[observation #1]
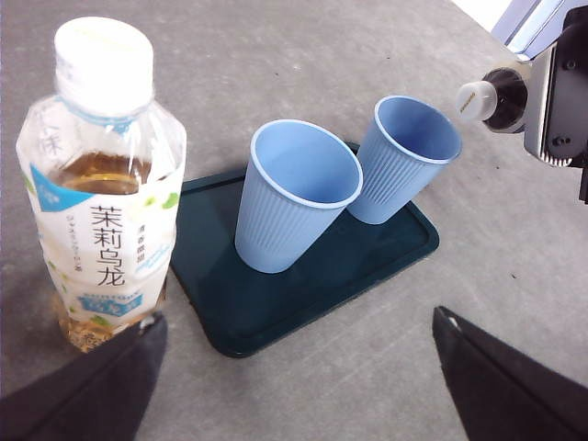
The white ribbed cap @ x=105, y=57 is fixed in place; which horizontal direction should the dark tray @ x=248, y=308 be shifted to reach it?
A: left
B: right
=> A
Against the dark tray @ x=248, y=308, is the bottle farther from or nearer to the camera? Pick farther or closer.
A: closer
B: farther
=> A
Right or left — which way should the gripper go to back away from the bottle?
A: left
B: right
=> B
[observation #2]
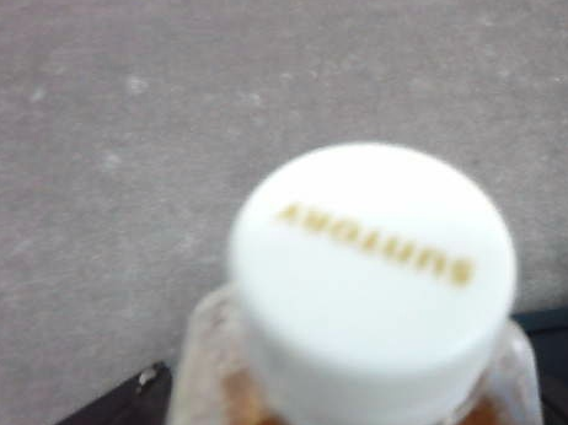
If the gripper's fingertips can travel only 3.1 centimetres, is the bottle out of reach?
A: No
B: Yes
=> B
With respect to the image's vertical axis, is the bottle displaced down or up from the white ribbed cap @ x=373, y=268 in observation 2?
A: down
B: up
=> A
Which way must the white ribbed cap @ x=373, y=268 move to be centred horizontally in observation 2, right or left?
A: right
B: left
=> B
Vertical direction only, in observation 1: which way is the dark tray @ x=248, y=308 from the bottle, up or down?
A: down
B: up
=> A
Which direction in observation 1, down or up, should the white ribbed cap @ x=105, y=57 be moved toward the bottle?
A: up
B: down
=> B
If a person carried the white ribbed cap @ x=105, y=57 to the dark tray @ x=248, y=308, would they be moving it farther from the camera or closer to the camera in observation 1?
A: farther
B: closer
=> A
